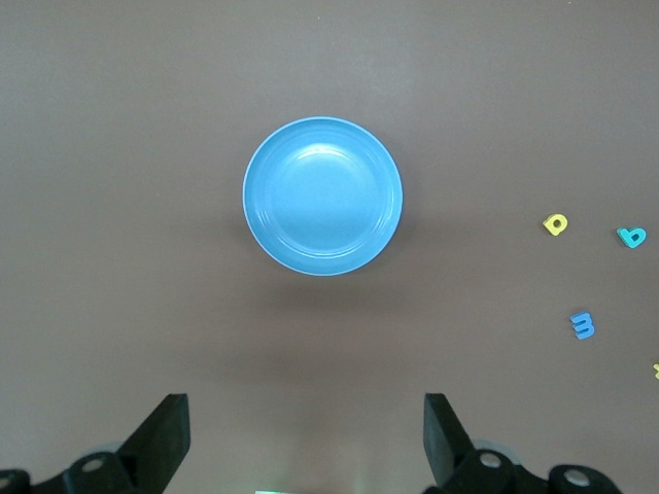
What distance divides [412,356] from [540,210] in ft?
0.86

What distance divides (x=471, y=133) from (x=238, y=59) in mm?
296

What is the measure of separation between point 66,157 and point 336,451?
566 millimetres

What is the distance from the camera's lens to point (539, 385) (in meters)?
0.58

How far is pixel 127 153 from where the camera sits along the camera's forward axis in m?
0.51

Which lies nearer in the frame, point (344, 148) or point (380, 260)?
point (344, 148)

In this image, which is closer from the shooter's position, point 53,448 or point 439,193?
point 439,193

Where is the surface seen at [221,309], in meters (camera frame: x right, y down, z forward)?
(-0.156, 0.081, 0.560)

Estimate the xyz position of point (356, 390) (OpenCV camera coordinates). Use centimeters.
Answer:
(3.6, 20.6, 58.9)

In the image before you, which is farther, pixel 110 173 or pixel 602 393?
pixel 602 393

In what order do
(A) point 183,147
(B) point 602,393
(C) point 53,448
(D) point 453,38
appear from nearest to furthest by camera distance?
(D) point 453,38 → (A) point 183,147 → (B) point 602,393 → (C) point 53,448

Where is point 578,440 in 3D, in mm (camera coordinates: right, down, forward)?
(374, 289, 602)

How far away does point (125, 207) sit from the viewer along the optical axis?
52.5cm

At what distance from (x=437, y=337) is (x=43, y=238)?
22.03 inches

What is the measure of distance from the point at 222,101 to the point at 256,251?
194mm

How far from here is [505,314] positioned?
55.2 cm

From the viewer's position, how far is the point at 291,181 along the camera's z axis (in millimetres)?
505

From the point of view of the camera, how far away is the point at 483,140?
49.2 cm

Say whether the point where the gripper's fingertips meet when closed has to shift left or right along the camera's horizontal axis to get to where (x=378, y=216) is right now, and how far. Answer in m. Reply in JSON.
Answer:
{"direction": "right", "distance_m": 0.068}

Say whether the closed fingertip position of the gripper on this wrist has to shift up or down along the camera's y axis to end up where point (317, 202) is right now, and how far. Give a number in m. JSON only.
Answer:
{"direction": "up", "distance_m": 0.125}

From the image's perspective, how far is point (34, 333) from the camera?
578mm

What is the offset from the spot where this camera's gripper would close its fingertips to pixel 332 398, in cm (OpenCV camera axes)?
(0.9, 15.8, 43.0)

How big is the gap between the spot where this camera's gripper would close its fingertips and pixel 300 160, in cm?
37.9

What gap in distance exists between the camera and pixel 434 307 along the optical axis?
55.1cm

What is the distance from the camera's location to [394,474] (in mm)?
628

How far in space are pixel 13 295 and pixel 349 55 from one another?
0.57 m

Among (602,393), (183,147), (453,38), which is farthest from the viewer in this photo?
(602,393)
